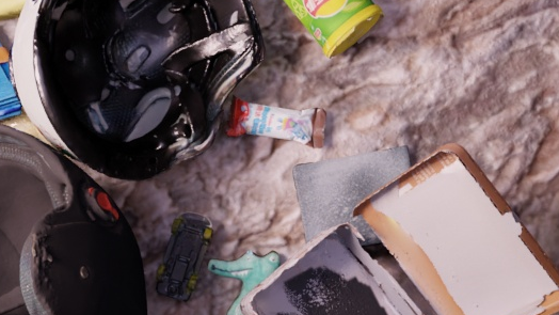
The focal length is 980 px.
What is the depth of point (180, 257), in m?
0.980
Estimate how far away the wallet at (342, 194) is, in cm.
100.1
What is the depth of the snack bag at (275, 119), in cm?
100.9
